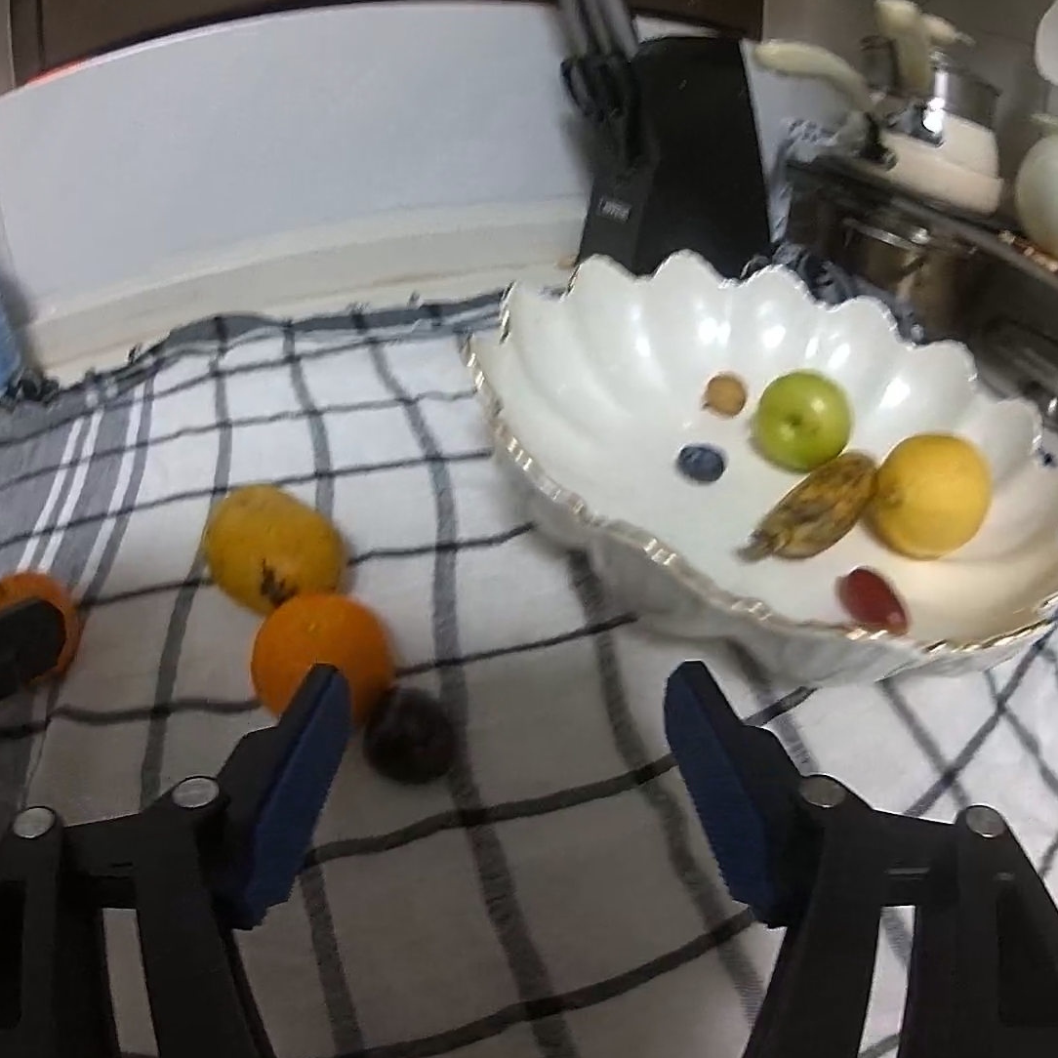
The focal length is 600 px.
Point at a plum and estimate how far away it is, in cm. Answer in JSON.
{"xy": [407, 731], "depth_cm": 16.2}
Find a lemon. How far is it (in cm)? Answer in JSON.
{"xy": [933, 493], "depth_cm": 19.9}
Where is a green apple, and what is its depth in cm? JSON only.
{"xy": [801, 419], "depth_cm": 25.1}
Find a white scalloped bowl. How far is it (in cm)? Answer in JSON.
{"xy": [645, 350], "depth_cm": 32.6}
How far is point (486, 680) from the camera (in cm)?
19.7
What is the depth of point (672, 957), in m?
0.125
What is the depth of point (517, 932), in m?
0.133
